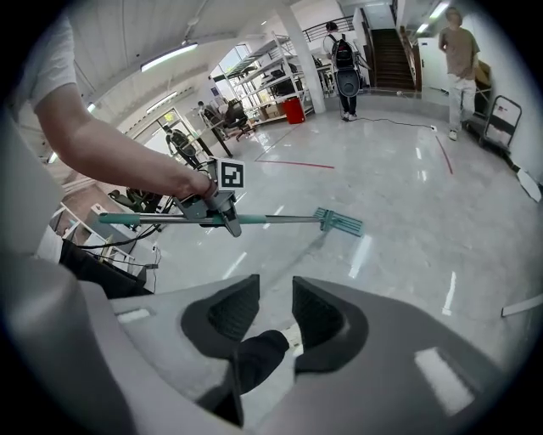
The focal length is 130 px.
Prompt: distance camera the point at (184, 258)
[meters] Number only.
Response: 1.139

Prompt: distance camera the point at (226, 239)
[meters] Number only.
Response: 1.072

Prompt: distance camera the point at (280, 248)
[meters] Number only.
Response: 0.826

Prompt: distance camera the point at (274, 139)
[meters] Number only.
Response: 2.014

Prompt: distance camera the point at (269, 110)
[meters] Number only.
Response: 2.394

